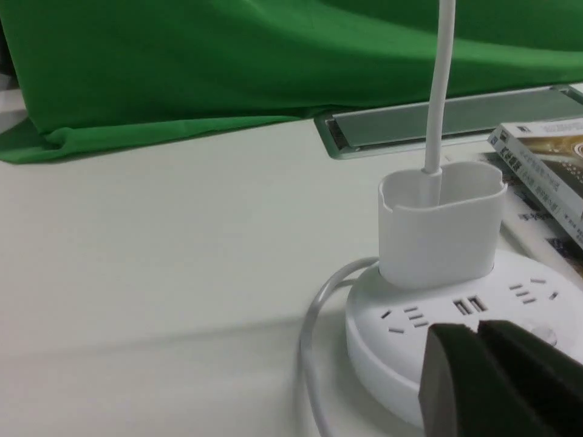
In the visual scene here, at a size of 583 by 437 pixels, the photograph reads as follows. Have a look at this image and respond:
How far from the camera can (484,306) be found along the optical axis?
0.310 metres

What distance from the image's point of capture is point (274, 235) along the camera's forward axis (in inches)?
17.92

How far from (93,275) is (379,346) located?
0.815 feet

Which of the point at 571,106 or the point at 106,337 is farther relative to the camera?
the point at 571,106

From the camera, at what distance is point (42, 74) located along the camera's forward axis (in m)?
0.605

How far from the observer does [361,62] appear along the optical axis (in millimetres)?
629

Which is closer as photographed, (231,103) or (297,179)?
(297,179)

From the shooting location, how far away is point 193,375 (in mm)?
331

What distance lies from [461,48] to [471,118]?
9.3cm

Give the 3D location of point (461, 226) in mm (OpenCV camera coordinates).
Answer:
(93, 4, 306)

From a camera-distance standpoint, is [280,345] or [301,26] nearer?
[280,345]

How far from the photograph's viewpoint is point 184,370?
1.099 feet

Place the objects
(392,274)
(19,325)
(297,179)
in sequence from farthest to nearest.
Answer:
1. (297,179)
2. (19,325)
3. (392,274)

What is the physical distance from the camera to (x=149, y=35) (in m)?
0.595

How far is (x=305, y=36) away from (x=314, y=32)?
1.2 cm

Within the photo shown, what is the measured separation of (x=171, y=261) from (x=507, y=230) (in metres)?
0.261

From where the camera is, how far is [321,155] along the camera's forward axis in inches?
22.57

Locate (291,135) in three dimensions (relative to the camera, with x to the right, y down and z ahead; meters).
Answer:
(0.000, -0.095, 0.625)

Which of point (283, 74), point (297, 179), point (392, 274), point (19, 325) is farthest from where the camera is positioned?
point (283, 74)

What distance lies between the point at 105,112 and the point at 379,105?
1.070ft

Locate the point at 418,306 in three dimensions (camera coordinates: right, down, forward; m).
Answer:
(0.072, 0.050, 0.313)

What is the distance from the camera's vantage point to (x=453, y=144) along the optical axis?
56.5 centimetres

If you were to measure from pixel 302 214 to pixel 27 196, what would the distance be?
295 millimetres
